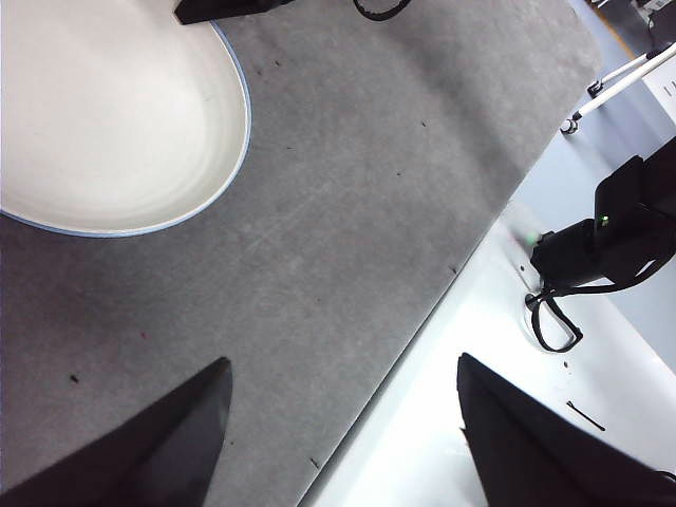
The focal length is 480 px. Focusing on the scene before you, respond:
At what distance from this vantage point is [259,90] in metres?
0.404

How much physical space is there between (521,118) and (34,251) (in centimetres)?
54.9

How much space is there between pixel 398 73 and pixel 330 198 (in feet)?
0.630

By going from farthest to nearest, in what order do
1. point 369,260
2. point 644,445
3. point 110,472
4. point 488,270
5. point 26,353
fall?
point 644,445
point 488,270
point 369,260
point 26,353
point 110,472

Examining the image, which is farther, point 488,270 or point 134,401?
point 488,270

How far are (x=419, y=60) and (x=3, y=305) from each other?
45.8cm

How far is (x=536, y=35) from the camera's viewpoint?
711mm

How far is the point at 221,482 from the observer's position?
11.45 inches

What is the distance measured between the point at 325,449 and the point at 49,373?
177 millimetres

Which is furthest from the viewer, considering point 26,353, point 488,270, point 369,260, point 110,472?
point 488,270

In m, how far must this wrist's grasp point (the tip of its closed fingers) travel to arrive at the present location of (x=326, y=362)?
0.237

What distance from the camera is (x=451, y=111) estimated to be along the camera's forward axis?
1.771ft

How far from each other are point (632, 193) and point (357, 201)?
240 mm

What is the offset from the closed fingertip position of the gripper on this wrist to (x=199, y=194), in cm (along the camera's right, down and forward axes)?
(-9.2, -6.6, 17.5)

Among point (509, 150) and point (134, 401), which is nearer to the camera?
point (134, 401)

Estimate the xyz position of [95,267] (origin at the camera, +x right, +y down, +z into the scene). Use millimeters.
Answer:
(-152, 8, 293)

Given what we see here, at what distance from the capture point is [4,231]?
0.274m

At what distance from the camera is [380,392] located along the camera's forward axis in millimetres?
372

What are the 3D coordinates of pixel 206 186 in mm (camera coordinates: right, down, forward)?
(-88, -43, 303)

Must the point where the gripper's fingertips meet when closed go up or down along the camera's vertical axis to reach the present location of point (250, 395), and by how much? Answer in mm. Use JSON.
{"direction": "down", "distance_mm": 64}

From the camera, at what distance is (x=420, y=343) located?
408 millimetres

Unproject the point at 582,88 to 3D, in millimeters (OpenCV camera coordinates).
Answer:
(359, -252, 733)

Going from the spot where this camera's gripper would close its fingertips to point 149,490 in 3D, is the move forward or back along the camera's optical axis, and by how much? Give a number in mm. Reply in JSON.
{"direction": "back", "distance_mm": 42}

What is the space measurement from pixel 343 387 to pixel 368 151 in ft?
0.715

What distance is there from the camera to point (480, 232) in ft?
1.621

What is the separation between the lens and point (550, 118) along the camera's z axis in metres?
0.650

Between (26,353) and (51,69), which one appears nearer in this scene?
(26,353)
